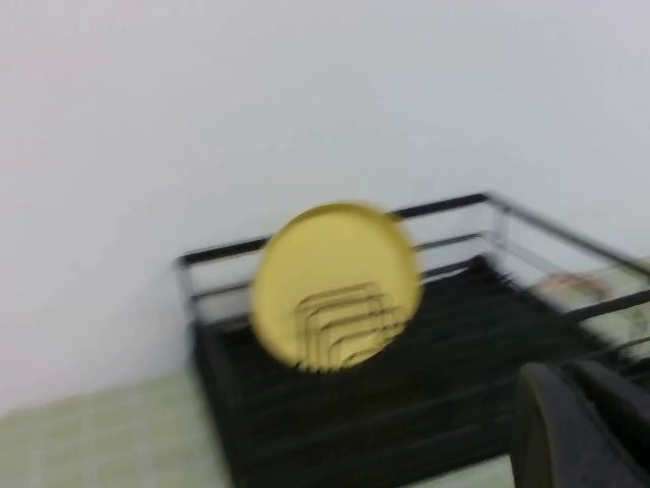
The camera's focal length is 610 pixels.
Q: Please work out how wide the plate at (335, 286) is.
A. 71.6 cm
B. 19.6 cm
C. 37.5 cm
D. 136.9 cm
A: B
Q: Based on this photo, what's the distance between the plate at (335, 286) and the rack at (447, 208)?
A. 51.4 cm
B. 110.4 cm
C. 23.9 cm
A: C
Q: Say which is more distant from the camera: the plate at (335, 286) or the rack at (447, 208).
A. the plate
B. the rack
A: B
